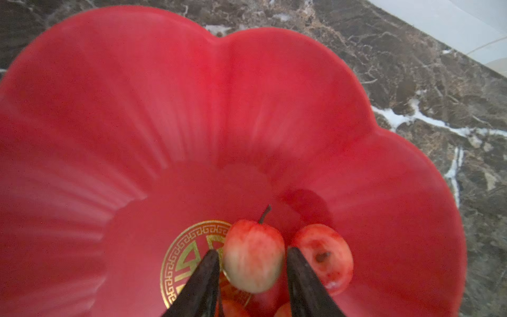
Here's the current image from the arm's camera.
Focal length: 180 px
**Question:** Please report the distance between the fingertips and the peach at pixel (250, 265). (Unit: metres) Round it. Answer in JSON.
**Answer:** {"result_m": 0.01}

